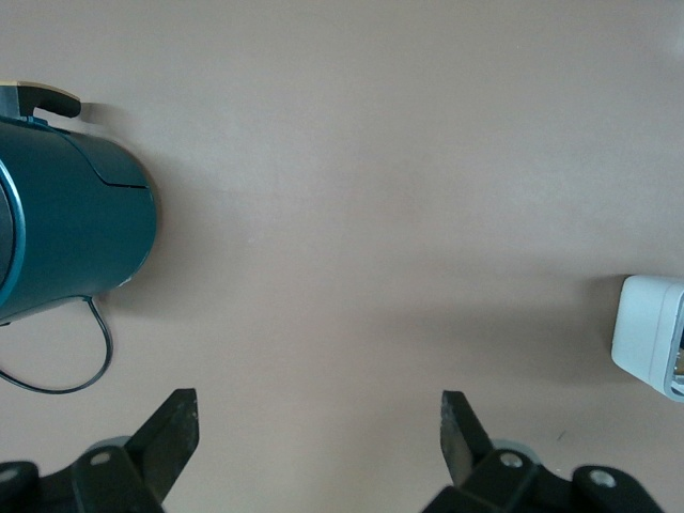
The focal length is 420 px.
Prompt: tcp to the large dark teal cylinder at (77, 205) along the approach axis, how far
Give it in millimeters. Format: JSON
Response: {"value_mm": 279}

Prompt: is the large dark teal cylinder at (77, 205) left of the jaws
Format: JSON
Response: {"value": true}

